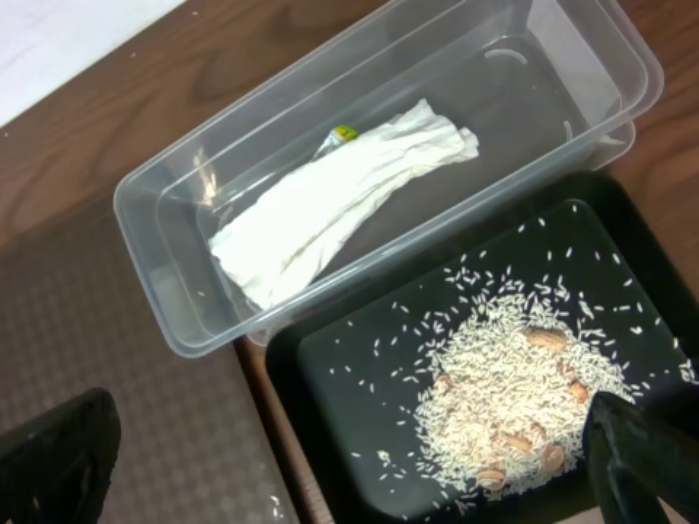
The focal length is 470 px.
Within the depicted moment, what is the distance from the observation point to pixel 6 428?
1.447 ft

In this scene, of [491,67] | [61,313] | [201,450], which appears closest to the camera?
[491,67]

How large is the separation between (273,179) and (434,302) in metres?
0.157

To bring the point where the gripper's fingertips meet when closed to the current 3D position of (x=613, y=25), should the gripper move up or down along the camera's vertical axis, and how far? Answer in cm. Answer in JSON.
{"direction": "up", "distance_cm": 15.9}

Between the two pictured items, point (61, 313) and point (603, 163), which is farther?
point (61, 313)

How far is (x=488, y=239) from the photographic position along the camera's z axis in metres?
0.350

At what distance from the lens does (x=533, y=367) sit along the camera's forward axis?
333mm

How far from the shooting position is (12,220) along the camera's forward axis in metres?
0.464

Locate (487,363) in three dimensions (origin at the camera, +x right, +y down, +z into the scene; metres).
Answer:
(0.099, 0.073, 0.341)

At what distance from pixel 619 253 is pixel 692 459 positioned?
29.6cm

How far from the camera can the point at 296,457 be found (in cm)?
37.2

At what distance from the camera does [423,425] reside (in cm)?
34.9

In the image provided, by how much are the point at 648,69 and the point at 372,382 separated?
0.865ft

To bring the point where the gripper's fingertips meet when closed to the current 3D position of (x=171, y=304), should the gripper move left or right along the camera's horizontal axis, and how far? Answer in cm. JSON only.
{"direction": "left", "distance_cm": 11.4}

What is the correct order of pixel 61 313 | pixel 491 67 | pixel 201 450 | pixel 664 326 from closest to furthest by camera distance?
1. pixel 664 326
2. pixel 491 67
3. pixel 201 450
4. pixel 61 313

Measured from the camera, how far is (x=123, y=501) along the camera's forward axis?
1.326 ft

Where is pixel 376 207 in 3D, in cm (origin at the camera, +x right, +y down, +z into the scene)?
(2.0, -4.0, 35.0)

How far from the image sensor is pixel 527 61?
348 mm

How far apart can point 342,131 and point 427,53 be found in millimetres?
85

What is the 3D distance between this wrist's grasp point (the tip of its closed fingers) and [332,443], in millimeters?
289

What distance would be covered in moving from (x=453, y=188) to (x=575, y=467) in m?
0.211

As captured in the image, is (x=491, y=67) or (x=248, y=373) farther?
(x=248, y=373)

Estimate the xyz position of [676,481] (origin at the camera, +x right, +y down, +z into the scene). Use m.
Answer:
(0.049, 0.033, 0.071)

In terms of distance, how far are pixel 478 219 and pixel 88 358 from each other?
362 millimetres

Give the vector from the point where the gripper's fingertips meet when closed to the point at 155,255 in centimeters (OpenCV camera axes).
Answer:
(-13.0, -3.9, 22.2)

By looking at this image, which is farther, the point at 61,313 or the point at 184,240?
the point at 61,313

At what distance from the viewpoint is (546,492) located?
0.322m
